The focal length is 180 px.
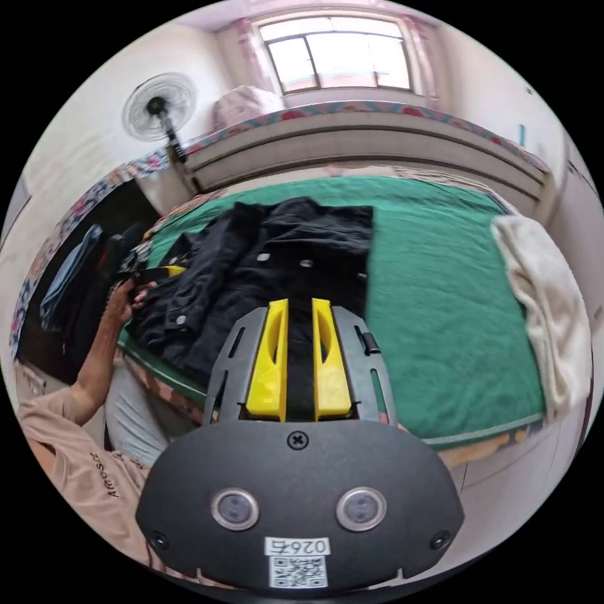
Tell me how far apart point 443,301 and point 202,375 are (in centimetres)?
39.6

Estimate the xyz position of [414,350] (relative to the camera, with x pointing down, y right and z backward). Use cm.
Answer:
(5.8, 14.8, -20.1)

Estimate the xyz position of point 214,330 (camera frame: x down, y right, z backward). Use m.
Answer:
(0.041, -0.150, -0.281)

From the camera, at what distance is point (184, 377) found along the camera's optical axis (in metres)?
0.250

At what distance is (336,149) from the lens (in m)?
0.866

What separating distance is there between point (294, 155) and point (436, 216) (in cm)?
107.1

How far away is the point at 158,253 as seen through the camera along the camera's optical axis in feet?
1.787

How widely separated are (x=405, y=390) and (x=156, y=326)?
46.5cm

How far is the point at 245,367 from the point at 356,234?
332 mm

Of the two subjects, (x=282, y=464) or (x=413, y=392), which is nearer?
(x=282, y=464)

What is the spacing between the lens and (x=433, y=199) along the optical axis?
14.41 inches

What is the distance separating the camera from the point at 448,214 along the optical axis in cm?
32.8

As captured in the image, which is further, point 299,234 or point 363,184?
point 363,184

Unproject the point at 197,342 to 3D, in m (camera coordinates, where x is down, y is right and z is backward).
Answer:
(0.062, -0.182, -0.275)

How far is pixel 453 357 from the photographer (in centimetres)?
17.8

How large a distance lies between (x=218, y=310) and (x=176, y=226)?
2.129ft

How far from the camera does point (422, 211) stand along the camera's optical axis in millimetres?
351

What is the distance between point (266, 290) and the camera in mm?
298

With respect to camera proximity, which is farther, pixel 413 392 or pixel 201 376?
pixel 201 376

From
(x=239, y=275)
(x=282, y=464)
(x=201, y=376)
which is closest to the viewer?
(x=282, y=464)

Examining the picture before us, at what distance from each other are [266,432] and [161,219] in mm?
1213

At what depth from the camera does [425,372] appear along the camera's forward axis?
0.596 ft

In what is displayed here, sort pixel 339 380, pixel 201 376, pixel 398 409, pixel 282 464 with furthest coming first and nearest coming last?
pixel 201 376 > pixel 398 409 > pixel 339 380 > pixel 282 464
